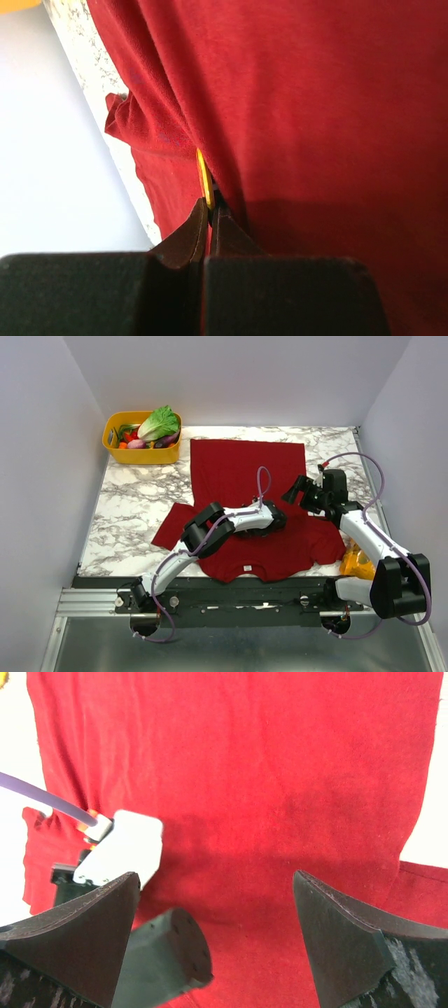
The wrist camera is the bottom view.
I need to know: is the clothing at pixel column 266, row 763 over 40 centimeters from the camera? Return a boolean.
false

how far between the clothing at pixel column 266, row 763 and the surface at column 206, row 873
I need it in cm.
roughly 11.9 centimeters

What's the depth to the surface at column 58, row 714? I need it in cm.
roughly 37.1 centimeters

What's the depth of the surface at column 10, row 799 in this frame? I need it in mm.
roughly 486 millimeters

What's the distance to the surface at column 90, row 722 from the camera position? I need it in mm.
roughly 337 millimeters

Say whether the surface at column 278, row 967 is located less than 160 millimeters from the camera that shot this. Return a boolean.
false

